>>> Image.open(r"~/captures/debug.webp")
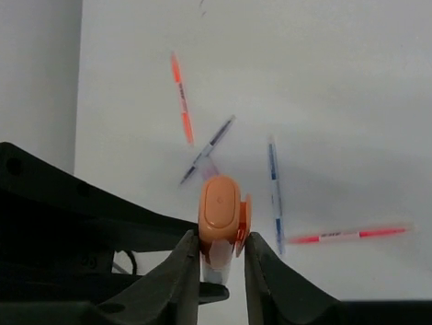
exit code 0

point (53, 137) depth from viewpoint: 85 centimeters
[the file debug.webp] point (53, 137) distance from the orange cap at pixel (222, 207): 82 centimeters
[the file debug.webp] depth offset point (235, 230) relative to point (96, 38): -60 centimeters
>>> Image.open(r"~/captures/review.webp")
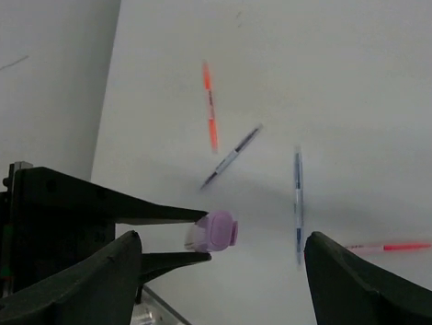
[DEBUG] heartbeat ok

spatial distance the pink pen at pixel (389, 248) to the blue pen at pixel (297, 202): 12 centimeters
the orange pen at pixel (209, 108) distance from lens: 57 centimeters
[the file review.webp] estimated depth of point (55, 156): 84 centimeters
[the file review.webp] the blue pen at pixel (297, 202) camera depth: 45 centimeters
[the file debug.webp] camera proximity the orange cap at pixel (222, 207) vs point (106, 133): the orange cap at pixel (222, 207)
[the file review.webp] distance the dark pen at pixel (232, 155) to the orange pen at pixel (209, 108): 9 centimeters
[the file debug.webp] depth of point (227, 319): 52 centimeters
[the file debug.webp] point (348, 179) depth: 39 centimeters
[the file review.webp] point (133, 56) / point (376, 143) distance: 52 centimeters
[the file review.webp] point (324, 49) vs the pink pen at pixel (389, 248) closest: the pink pen at pixel (389, 248)
